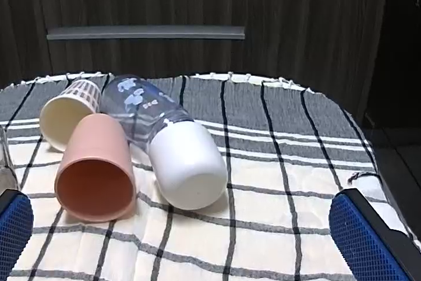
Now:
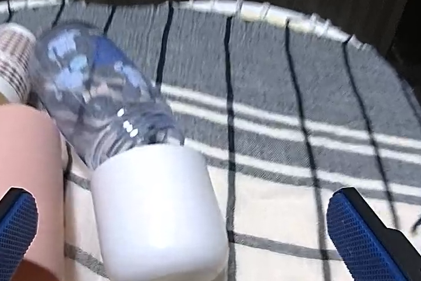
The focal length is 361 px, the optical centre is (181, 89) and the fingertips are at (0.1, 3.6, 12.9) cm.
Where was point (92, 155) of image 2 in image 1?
[143, 146]
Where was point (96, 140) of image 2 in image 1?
[143, 141]
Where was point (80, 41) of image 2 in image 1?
[137, 82]
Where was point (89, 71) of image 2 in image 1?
[144, 95]
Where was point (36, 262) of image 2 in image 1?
[115, 192]
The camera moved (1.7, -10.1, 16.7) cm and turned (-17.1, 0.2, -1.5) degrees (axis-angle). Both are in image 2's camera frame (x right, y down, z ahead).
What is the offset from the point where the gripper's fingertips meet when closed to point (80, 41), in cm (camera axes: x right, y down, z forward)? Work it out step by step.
In image 1: (137, 82)
Lens distortion: small
Without the rotation = (137, 82) rotated by (17.1, -0.2, 1.5) degrees = (135, -31)
Parallax in y = -31 − 41 = -72 px
Pixels from centre = -31 − 89 = -120 px
Depth = (focal length × move down − pixels from centre × move ahead) ÷ parallax = (361 × (-10.1) − (-120) × 16.7) ÷ (-72) = (-3646.1 − (-2004)) ÷ (-72) = -1642.1 ÷ (-72) = 22.8 cm
Right of the camera ≈ -6.6 cm
Down from the camera ≈ -3.1 cm
From the fingertips = (right, down, depth) − fingertips = (-6.6, -3.1, 22.8) − (0.1, 3.6, 12.9) = (-6.7, -6.7, 9.9) cm
Would the fingertips close on that exact spot? no
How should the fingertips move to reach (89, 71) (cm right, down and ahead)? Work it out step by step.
In image 1: (144, 95)
Lens distortion: small
Without the rotation = (144, 95) rotated by (17.1, -0.2, 1.5) degrees = (142, -17)
Parallax in y = -17 − 71 = -88 px
Pixels from centre = -17 − 89 = -106 px
Depth = (focal length × move down − pixels from centre × move ahead) ÷ parallax = (361 × (-10.1) − (-106) × 16.7) ÷ (-88) = (-3646.1 − (-1770.2)) ÷ (-88) = -1875.9 ÷ (-88) = 21.3 cm
Right of the camera = (x − centre x) × depth ÷ focal length = (89 − 181) × 21.3 ÷ 361 = -5.4 cm
Down from the camera = (y − centre y) × depth ÷ focal length = (71 − 89) × 21.3 ÷ 361 = -1.1 cm
From the fingertips = (right, down, depth) − fingertips = (-5.4, -1.1, 21.3) − (0.1, 3.6, 12.9) = (-5.5, -4.7, 8.4) cm
Would the fingertips close on that exact spot? no
